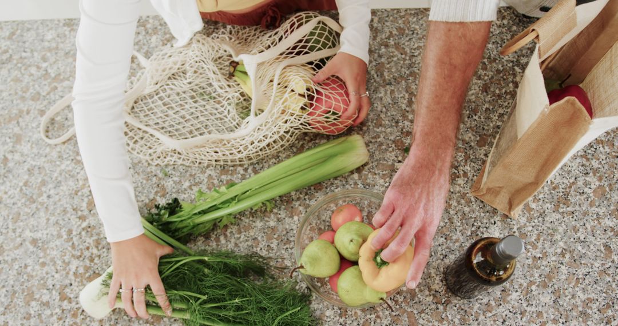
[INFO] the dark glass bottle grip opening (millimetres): 76
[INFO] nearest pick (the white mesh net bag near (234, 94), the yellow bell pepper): yellow bell pepper
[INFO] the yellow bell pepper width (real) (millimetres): 80
